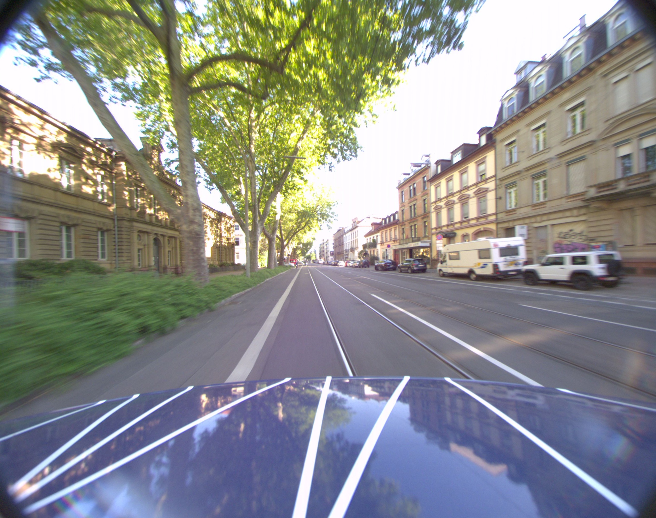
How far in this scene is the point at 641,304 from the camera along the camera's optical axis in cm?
812

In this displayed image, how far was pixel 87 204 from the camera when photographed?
52.1ft

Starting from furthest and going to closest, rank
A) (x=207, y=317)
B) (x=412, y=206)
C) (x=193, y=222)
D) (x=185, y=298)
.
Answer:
(x=412, y=206) → (x=193, y=222) → (x=207, y=317) → (x=185, y=298)

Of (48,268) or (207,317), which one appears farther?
(48,268)

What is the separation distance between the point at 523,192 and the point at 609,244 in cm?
721

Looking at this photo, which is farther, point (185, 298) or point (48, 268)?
point (48, 268)

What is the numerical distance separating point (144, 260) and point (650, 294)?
104ft

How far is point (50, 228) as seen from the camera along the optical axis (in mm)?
13506

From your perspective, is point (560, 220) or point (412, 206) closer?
point (560, 220)

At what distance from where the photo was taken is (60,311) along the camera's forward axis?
3851 millimetres

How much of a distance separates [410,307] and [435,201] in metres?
27.3

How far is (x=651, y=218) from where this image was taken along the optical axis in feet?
39.7

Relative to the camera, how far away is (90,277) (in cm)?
1253

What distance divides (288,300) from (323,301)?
1.64 m

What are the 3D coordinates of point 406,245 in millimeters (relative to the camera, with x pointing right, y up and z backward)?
(12056, 2530, -36002)

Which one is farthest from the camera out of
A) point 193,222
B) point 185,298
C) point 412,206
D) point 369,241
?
point 369,241

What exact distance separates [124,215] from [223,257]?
22796 mm

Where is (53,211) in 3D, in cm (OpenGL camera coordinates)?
(-1642, 296, -1373)

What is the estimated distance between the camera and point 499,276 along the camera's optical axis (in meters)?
14.1

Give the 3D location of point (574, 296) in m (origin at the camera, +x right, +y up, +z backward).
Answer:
(10.51, -1.49, -9.86)

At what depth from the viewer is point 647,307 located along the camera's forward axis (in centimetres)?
738

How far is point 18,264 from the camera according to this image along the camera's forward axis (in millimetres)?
10985

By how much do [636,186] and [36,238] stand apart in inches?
1273
